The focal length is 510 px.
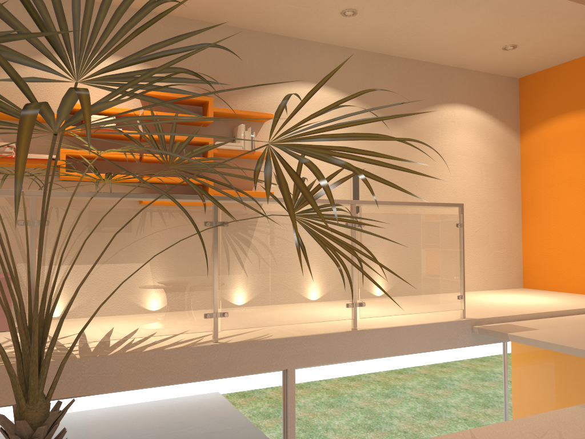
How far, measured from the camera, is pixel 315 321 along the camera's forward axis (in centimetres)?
337

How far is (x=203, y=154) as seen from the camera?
452 cm

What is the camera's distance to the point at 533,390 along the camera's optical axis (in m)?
4.24

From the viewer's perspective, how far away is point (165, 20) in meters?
4.44

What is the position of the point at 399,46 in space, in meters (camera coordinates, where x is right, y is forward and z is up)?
(1.10, 5.23, 1.78)

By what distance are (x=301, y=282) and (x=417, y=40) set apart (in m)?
3.05

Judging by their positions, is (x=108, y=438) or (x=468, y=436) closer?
(x=468, y=436)

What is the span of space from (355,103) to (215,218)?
2.70 metres

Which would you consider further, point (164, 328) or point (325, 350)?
point (325, 350)

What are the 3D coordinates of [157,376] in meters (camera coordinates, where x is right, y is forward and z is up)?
(-0.77, 2.89, -0.89)

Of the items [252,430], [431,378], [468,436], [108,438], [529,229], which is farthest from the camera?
[529,229]

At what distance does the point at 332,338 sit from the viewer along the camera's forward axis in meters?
3.38

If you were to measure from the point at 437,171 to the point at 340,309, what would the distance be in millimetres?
2843

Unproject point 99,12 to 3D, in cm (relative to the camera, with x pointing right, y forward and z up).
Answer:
(-64, 167, 68)

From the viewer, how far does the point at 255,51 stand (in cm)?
480

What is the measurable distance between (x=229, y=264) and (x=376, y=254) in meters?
1.09

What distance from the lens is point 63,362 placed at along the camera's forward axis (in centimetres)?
212

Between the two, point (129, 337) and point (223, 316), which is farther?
point (223, 316)

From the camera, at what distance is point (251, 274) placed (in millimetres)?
3188

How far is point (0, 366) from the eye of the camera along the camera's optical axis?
2559mm

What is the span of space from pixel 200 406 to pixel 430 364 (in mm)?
1748

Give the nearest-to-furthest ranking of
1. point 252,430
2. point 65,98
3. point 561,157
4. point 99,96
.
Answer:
point 65,98, point 252,430, point 99,96, point 561,157

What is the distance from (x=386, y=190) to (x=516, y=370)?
215 cm
